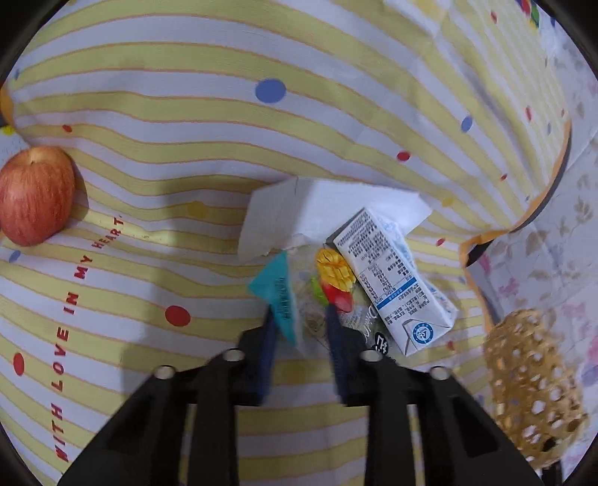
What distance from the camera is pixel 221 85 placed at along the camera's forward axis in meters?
0.081

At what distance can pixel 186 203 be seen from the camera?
14.1 cm

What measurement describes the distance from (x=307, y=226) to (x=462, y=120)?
0.139 metres

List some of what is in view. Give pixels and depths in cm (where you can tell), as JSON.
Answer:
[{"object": "crinkly clear snack wrapper", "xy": [318, 299]}, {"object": "striped chair cover", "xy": [187, 112], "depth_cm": 8.8}, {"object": "waxy milk carton", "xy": [392, 284], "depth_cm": 13.3}, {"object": "white napkin", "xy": [325, 209], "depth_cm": 15.3}, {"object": "wicker basket", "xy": [531, 385]}]

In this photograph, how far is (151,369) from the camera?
0.280ft

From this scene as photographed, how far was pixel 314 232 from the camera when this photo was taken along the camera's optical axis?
16.2cm

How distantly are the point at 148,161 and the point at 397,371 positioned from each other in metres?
0.158

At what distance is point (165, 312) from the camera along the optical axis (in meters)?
0.111

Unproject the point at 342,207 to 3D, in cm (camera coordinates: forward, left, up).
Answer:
(15.6, -2.9, 3.3)

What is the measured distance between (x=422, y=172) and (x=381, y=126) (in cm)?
5.8

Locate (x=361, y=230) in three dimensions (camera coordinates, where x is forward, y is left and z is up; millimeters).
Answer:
(157, -43, 17)

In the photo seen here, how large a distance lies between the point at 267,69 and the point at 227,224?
0.114 meters

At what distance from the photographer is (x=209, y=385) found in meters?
0.061

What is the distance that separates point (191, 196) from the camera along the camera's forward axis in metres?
0.139

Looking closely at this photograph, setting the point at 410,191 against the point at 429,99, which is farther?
the point at 410,191

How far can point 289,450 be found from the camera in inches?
3.37

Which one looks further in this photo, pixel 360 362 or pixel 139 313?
pixel 139 313

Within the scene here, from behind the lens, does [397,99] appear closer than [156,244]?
Yes
